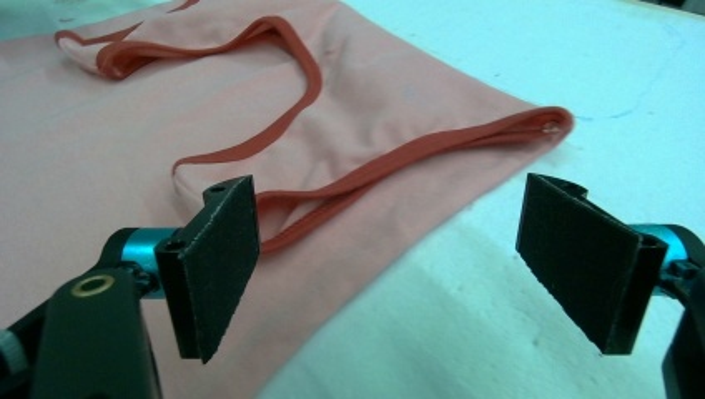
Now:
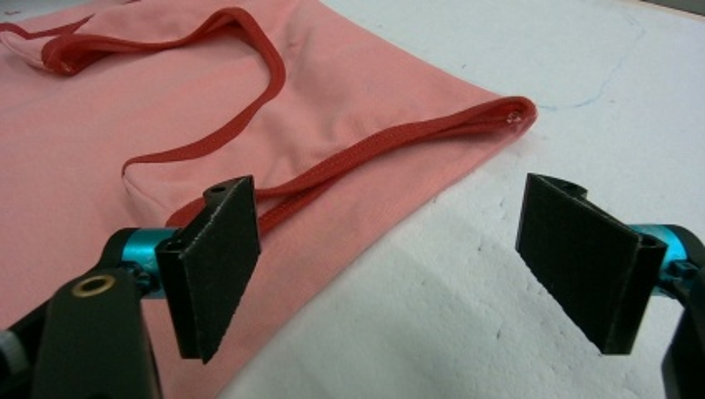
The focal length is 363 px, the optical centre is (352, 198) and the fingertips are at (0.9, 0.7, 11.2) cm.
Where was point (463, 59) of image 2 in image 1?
[496, 68]
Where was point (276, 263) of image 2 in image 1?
[317, 264]
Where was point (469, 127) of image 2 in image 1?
[505, 137]
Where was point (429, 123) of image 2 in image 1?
[465, 132]
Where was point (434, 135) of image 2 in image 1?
[470, 143]
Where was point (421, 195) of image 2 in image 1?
[457, 202]
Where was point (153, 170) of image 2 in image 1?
[201, 171]
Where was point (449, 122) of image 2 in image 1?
[485, 130]
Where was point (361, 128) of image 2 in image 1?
[398, 135]
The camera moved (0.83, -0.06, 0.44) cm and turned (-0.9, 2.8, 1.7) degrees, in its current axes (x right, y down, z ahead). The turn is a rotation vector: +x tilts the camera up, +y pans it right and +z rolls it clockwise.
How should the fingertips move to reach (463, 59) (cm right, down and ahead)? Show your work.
Match in image 1: (496, 68)
Lens distortion: small
With the camera's turn undone = (496, 68) rotated by (0.9, -2.8, -1.7) degrees = (473, 60)
Disparity in x = 473 − 463 = 10 px
Pixels from centre = 473 − 352 = 121 px
Depth = (focal length × move right − pixels from centre × move ahead) / disparity = (363 × 0.83 − 121 × 0.44) / 10 = (301.29 − 53.24) / 10 = 248.05 / 10 = 24.8 cm
Right of the camera = (x − centre x) × depth / focal length = (463 − 352) × 24.8 / 363 = 7.6 cm
Down from the camera = (y − centre y) × depth / focal length = (59 − 198) × 24.8 / 363 = -9.5 cm
From the fingertips = (right, down, depth) − fingertips = (7.6, -9.5, 24.8) − (0.9, 0.7, 11.2) = (6.7, -10.2, 13.6) cm
Would closing now pinch that exact spot? no
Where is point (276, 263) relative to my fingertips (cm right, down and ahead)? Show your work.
Match in image 1: (317, 264)
Lens distortion: small
With the camera's turn undone = (317, 264) rotated by (0.9, -2.8, -1.7) degrees = (301, 260)
Disparity in x = 301 − 276 = 25 px
Pixels from centre = 301 − 352 = -51 px
Depth = (focal length × move right − pixels from centre × move ahead) / disparity = (363 × 0.83 − (-51) × 0.44) / 25 = (301.29 − (-22.44)) / 25 = 323.73 / 25 = 12.9 cm
Right of the camera = (x − centre x) × depth / focal length = (276 − 352) × 12.9 / 363 = -2.7 cm
Down from the camera = (y − centre y) × depth / focal length = (263 − 198) × 12.9 / 363 = 2.3 cm
From the fingertips = (right, down, depth) − fingertips = (-2.7, 2.3, 12.9) − (0.9, 0.7, 11.2) = (-3.6, 1.6, 1.7) cm
Would closing now pinch that exact spot? no
